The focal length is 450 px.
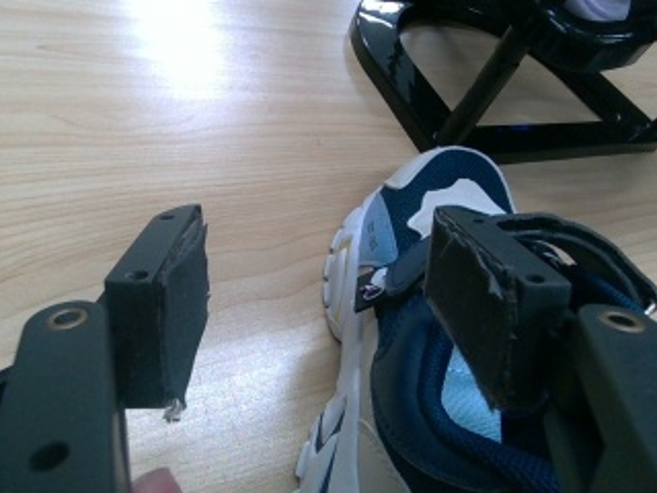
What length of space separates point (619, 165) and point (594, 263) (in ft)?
0.993

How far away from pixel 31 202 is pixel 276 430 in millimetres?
149

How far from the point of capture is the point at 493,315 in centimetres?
8.1

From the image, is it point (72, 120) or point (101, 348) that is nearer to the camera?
point (101, 348)

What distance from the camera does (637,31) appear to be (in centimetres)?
25.3

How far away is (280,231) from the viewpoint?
23.2 cm

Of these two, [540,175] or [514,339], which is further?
[540,175]

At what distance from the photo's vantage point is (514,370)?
0.079 m

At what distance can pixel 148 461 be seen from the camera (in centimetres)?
15.2

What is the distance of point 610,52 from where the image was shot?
24.8cm

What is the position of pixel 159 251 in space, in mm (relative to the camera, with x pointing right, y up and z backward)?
(-32, -1, -82)

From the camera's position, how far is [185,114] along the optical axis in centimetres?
25.9

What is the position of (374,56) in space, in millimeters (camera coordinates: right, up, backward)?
(35, 146, -345)

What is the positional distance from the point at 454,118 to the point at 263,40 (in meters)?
0.153

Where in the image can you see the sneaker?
(409, 339)

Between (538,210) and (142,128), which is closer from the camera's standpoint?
(142,128)

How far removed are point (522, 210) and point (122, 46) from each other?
0.285m

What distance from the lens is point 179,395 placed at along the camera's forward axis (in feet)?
0.268
